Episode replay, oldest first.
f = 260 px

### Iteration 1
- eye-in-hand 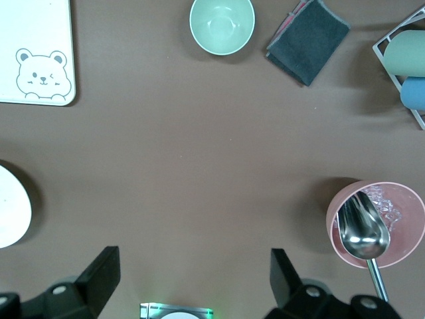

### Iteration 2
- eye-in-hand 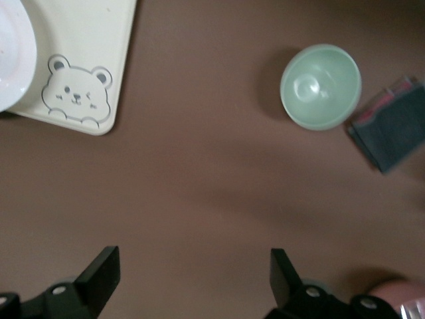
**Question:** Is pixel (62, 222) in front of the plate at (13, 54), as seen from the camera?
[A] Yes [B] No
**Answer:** [B]

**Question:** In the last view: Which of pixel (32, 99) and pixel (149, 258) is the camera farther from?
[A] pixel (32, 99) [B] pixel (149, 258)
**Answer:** [B]

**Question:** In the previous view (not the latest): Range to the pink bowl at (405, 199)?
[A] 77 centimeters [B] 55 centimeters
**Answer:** [B]

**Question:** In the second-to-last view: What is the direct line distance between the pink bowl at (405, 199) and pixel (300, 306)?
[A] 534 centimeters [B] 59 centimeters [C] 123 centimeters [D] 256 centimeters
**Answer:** [B]

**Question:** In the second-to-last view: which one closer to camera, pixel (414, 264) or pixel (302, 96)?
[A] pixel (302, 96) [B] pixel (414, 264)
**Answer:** [A]

